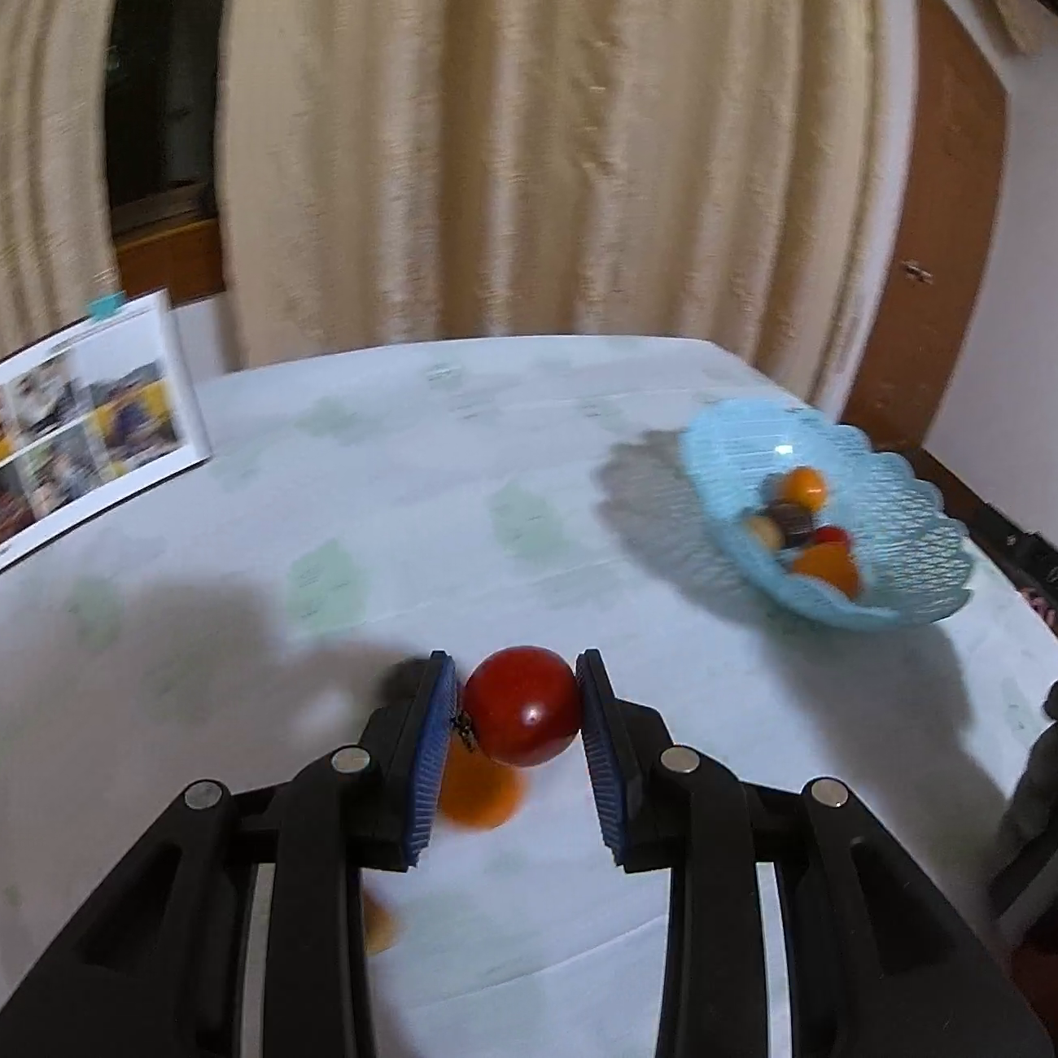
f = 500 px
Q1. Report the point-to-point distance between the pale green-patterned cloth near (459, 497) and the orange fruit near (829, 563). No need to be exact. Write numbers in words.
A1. two hundred twenty-six millimetres

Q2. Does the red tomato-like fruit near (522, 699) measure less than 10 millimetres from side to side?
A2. no

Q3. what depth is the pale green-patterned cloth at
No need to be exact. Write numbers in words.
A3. three hundred twelve millimetres

